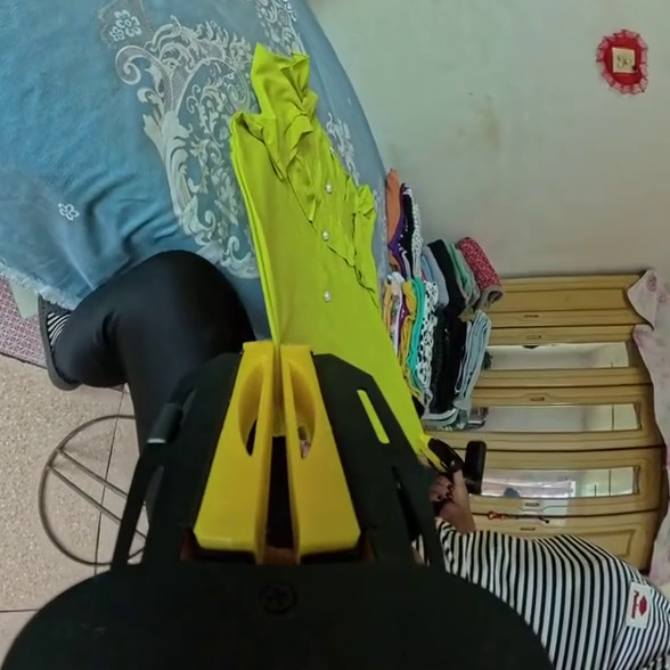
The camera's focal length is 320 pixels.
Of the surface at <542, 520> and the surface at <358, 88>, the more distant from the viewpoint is the surface at <542, 520>.
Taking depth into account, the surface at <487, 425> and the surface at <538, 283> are 110 centimetres apart.
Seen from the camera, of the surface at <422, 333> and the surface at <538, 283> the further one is the surface at <538, 283>.
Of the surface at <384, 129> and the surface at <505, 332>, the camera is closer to the surface at <384, 129>.
